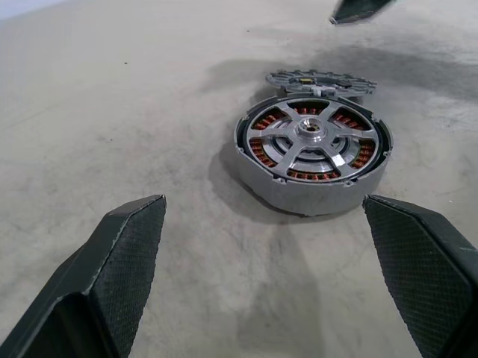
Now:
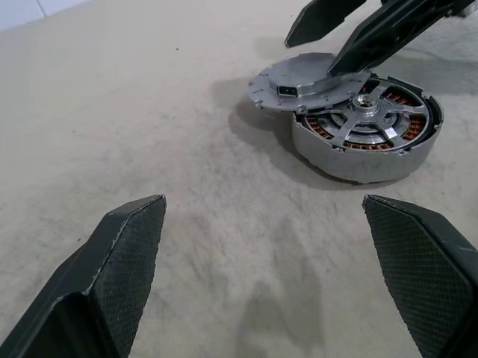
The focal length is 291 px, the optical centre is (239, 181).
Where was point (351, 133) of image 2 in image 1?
[296, 160]
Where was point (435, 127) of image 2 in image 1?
[384, 153]
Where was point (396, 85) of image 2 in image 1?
[346, 106]
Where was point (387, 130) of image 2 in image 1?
[334, 158]
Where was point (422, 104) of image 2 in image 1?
[372, 127]
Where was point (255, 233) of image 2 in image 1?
[187, 278]
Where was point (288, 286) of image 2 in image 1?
[221, 345]
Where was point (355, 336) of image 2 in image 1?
out of view
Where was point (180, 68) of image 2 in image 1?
[126, 83]
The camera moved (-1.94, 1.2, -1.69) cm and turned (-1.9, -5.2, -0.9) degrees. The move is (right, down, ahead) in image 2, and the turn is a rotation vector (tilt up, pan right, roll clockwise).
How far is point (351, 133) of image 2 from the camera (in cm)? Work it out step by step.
Same point in image 1: (296, 160)
Lens distortion: small
Without the rotation = (296, 160) rotated by (1.9, 5.2, 0.9) degrees = (325, 151)
Parallax in x = 325 - 351 = -26 px
Pixels from centre = 325 - 239 = 86 px
Depth = (focal length * move right - pixels from centre * move ahead) / parallax = (291 * (-1.94) - 86 * (-1.69)) / (-26) = (-564.54 - (-145.34)) / (-26) = -419.2 / (-26) = 16.1 cm
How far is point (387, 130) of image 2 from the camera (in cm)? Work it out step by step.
Same point in image 1: (334, 158)
Lens distortion: small
Without the rotation = (334, 158) rotated by (1.9, 5.2, 0.9) degrees = (365, 149)
Parallax in x = 365 - 387 = -22 px
Pixels from centre = 365 - 239 = 126 px
Depth = (focal length * move right - pixels from centre * move ahead) / parallax = (291 * (-1.94) - 126 * (-1.69)) / (-22) = (-564.54 - (-212.94)) / (-22) = -351.6 / (-22) = 16.0 cm
